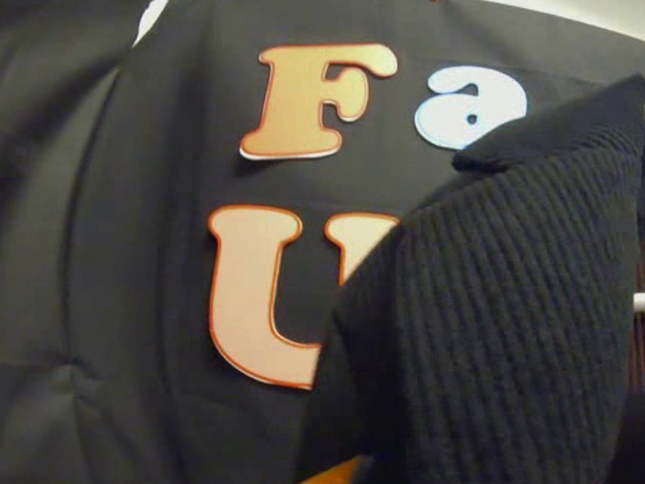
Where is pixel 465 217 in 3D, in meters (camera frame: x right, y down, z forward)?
(0.039, -0.008, 0.114)

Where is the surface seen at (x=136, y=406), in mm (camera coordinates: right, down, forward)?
(-350, 314, 673)

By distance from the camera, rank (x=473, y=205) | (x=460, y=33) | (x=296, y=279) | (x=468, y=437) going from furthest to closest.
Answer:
(x=460, y=33) > (x=296, y=279) > (x=473, y=205) > (x=468, y=437)

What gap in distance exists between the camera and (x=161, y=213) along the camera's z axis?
0.758 metres

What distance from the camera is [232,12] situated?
884 mm

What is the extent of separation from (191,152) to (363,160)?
12.80 inches

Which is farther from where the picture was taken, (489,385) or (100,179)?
(100,179)

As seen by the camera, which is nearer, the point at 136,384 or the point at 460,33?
the point at 136,384

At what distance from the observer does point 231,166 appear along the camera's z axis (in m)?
0.751

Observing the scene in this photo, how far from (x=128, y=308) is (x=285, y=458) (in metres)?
0.388

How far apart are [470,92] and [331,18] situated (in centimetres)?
38.1

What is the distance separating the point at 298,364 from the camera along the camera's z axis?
0.639 meters

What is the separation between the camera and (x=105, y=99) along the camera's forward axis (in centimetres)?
77.5

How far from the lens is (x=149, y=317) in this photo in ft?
2.352

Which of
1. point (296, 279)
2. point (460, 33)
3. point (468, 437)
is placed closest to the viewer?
point (468, 437)

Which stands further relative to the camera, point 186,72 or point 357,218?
point 186,72

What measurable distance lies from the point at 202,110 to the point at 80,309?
46.7 cm

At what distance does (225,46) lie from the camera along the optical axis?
84.2cm

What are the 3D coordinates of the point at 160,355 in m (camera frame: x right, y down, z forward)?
(-0.295, 0.216, 0.704)

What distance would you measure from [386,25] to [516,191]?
2.938 ft

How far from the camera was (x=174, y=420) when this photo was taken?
675 millimetres

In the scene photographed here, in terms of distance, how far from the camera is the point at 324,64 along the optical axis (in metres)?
0.797

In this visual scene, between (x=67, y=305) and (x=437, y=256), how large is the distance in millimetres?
740
